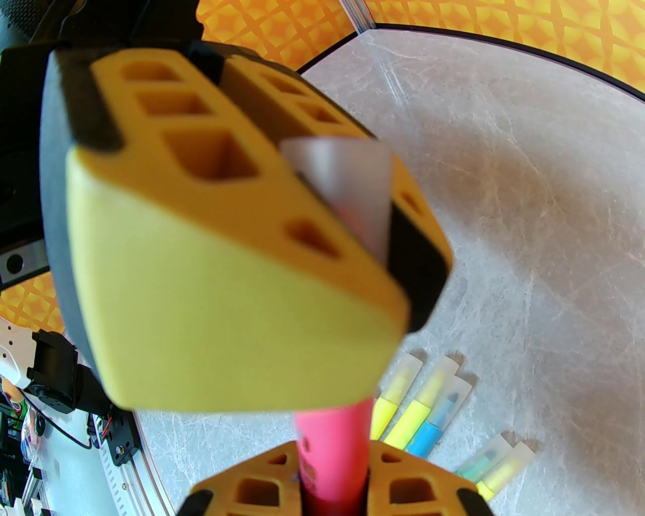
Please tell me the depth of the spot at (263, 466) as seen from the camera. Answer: Close to 71 millimeters.
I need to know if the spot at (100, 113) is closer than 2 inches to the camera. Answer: Yep.
